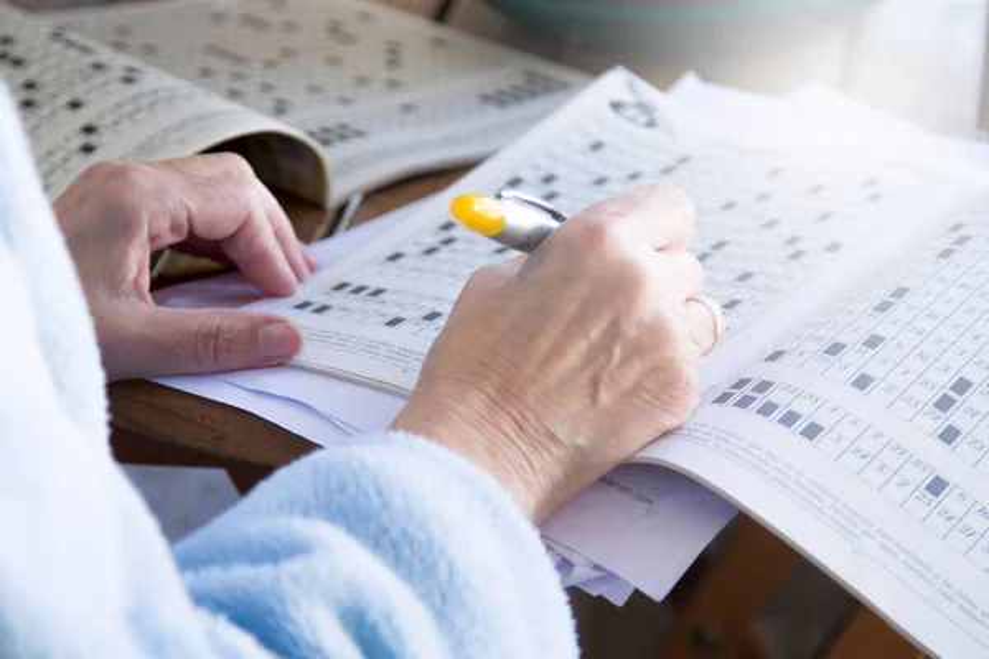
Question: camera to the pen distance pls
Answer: 0.61 m

